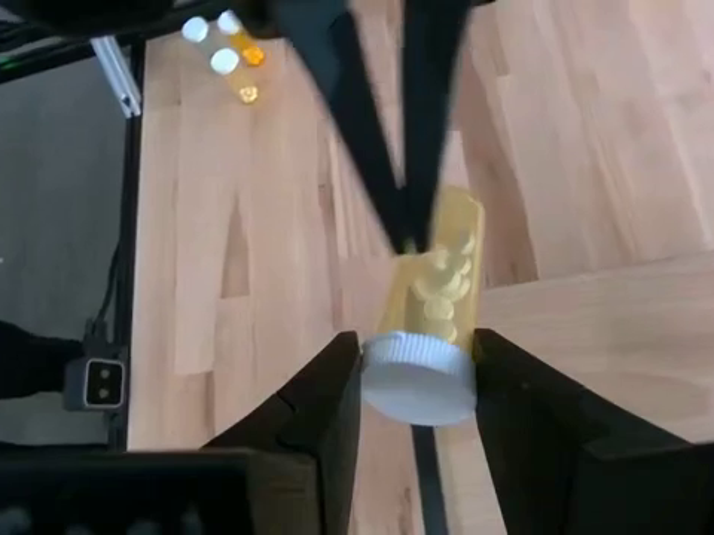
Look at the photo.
Out of the spot at pixel 27,428 and the spot at pixel 621,110, which one is the farther away?

The spot at pixel 27,428.

Distance of the white cap at 420,381 from the lens?

Approx. 9.5 cm.

camera to the spot at pixel 207,388 distance pls

Approx. 46.2 cm.

